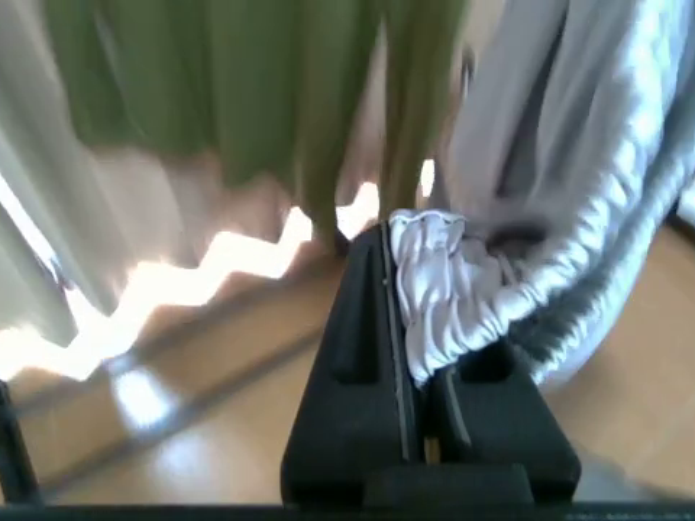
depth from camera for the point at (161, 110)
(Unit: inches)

The point at (161, 110) sits about 24.4 inches away.

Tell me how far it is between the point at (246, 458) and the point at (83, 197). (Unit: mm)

Around 508 millimetres.

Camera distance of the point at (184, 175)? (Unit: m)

0.828 metres, roughly.

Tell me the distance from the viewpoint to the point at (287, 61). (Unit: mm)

Roughly 516 millimetres.

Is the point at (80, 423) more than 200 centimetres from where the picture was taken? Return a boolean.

False

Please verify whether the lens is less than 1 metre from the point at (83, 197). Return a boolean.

True

